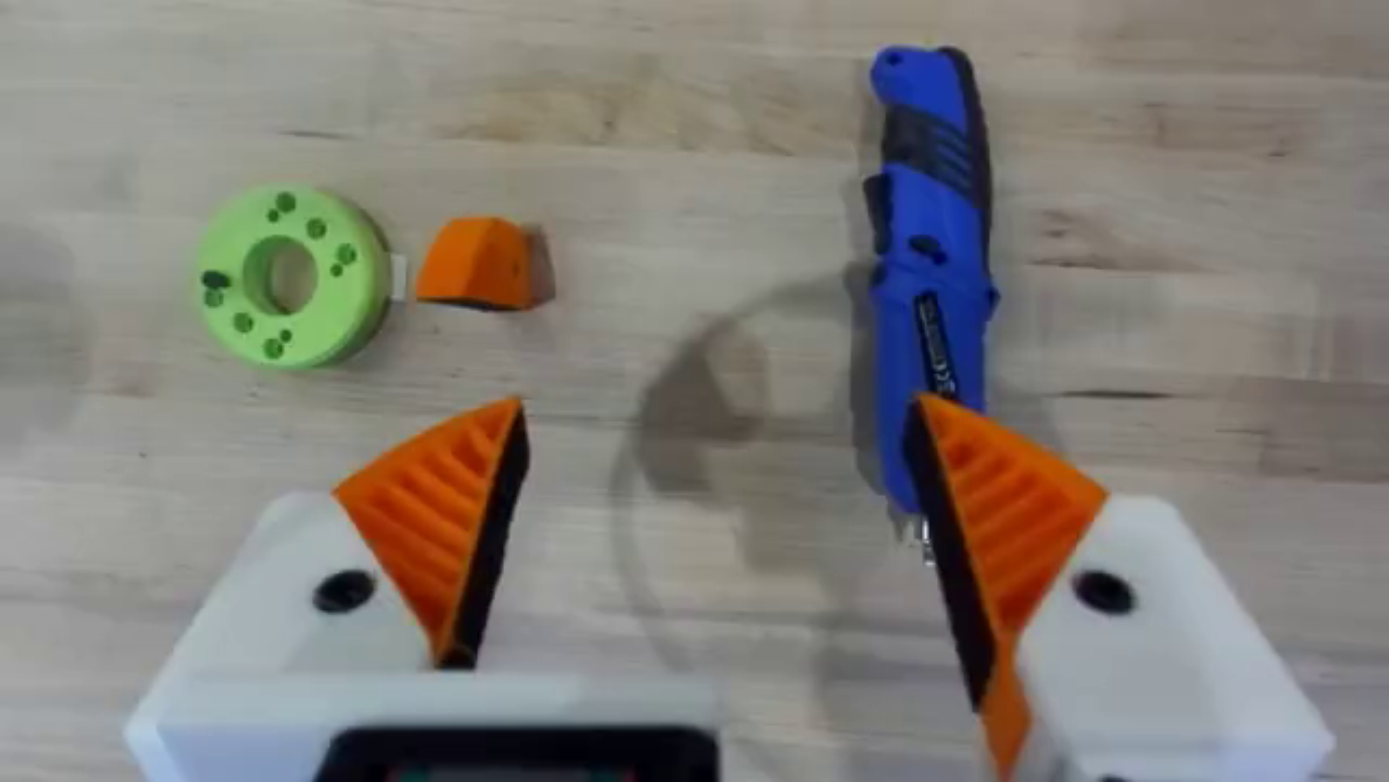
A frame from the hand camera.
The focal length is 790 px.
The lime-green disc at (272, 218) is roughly 8.9 cm across.
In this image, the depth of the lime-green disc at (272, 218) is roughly 37.9 cm.
